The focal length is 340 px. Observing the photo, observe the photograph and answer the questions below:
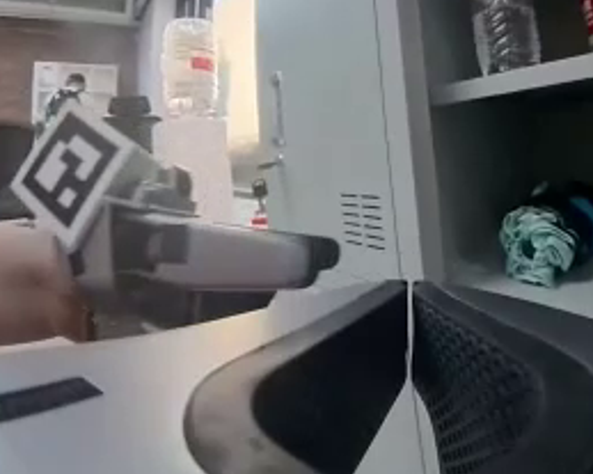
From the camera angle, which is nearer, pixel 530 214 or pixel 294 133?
pixel 530 214

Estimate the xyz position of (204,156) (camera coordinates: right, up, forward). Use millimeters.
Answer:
(-426, 344, 1622)

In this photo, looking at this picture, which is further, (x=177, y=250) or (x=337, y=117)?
(x=337, y=117)

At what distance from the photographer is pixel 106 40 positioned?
3.956 metres

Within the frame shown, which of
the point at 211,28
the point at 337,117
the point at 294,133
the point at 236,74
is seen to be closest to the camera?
the point at 337,117

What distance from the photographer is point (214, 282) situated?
0.199m

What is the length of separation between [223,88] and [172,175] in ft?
9.390

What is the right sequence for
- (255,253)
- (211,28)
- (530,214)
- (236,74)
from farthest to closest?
1. (236,74)
2. (211,28)
3. (530,214)
4. (255,253)

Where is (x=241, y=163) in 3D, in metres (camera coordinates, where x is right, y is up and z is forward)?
(-0.440, 0.551, 2.784)

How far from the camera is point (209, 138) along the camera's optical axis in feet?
5.311

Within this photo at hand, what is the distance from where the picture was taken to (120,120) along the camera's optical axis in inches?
112.72

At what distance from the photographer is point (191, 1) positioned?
333.1 centimetres

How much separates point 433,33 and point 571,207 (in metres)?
0.255

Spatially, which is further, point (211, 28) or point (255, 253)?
point (211, 28)

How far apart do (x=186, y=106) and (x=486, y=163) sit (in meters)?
1.501

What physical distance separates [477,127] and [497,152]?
0.064 metres

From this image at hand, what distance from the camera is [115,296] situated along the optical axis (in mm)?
204

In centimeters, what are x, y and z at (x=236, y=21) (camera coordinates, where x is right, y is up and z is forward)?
(-57.2, 163.0, 247.7)

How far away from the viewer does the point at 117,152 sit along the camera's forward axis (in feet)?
0.637

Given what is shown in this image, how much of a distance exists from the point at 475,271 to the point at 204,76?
5.161 feet

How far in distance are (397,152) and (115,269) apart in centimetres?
24.7

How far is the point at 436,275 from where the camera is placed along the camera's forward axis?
338 mm

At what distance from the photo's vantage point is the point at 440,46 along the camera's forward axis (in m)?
0.313
